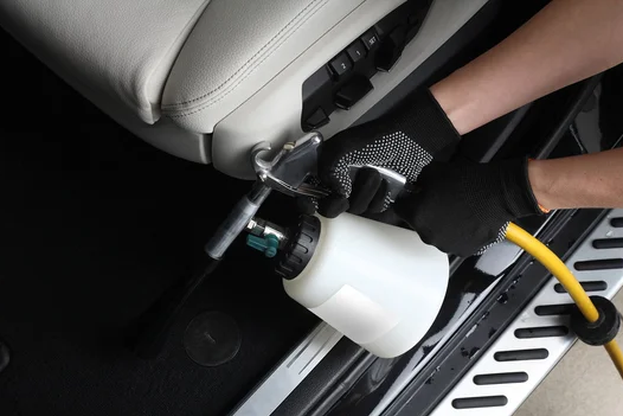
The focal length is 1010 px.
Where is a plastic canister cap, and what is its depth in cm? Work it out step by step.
Position in the image: (300, 248)
Endpoints: (284, 277), (315, 217)
Size in the image = sqrt((315 - 284)**2 + (277 - 217)**2) = 68 px
True size ~ 6.5 cm
Distance = focal length * true size / size in the image = 1010 * 6.5 / 68 = 96.5 cm
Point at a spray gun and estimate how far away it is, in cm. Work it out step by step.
Position in the image: (277, 237)
Endpoints: (142, 318), (400, 176)
Size in the image = sqrt((400 - 142)**2 + (318 - 176)**2) = 294 px
True size ~ 28.6 cm
Distance = focal length * true size / size in the image = 1010 * 28.6 / 294 = 98.3 cm
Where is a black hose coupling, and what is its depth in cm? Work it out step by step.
Position in the image: (598, 326)
Endpoints: (576, 334), (617, 311)
Size in the image = sqrt((617 - 576)**2 + (334 - 311)**2) = 47 px
True size ~ 5.3 cm
Distance = focal length * true size / size in the image = 1010 * 5.3 / 47 = 113.9 cm
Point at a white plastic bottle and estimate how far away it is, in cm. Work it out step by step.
Position in the image: (366, 280)
Endpoints: (287, 245), (436, 312)
Size in the image = sqrt((436 - 287)**2 + (312 - 245)**2) = 163 px
True size ~ 16.3 cm
Distance = focal length * true size / size in the image = 1010 * 16.3 / 163 = 101.0 cm
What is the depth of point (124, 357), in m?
1.19
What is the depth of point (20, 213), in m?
1.24
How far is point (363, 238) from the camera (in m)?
1.00
